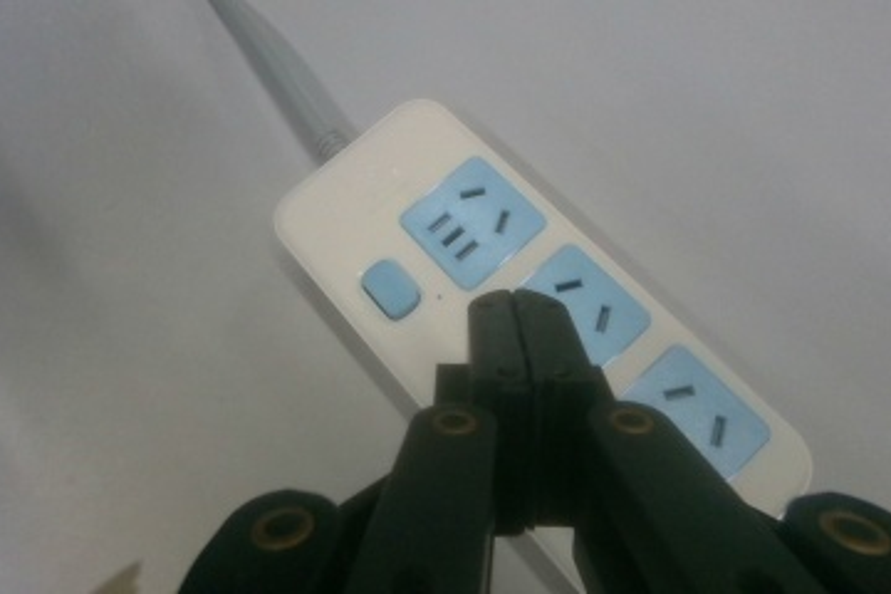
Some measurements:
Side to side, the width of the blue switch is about 0.7 inches.
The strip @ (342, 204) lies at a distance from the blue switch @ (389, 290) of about 1.4 inches.
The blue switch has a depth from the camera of 6.3 inches.
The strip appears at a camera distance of 6.8 inches.
